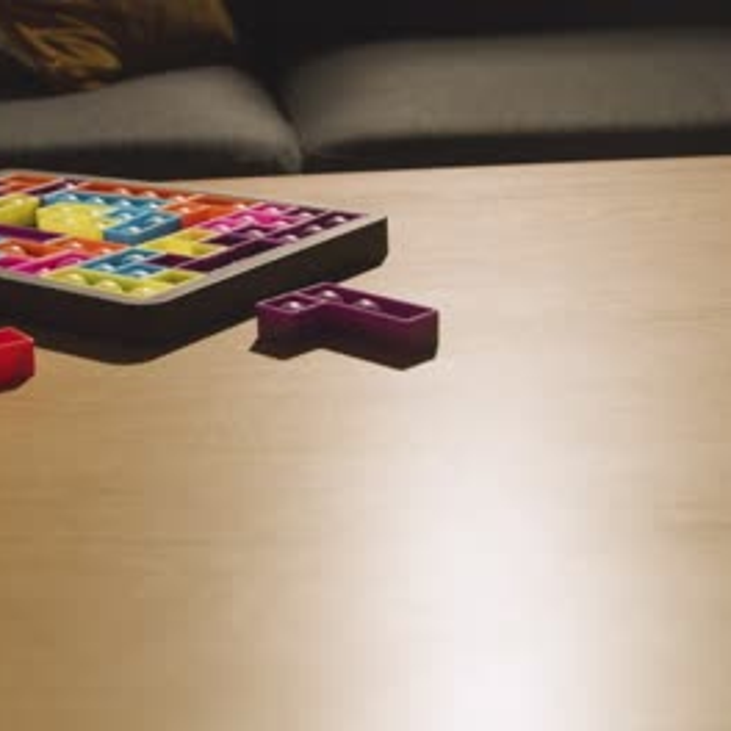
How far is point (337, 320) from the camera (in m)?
1.325
